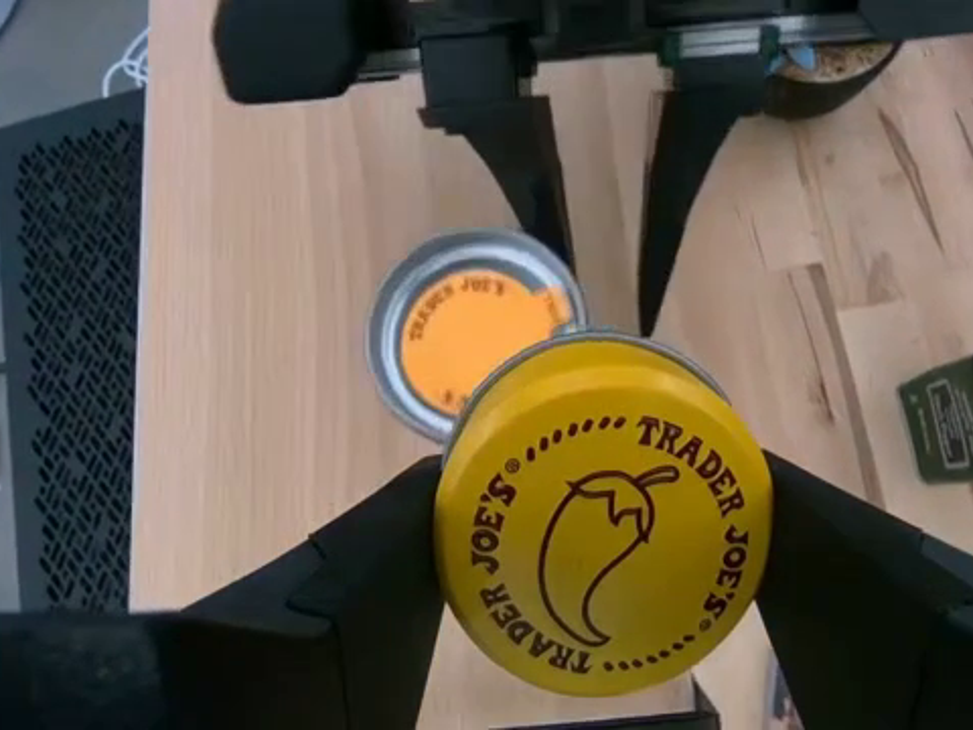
Determine whether the yellow-topped jar is narrower than 0.03 m. (Y/N)
Answer: N
From this vantage point, how far off is the yellow-topped jar?
Answer: 0.087 m
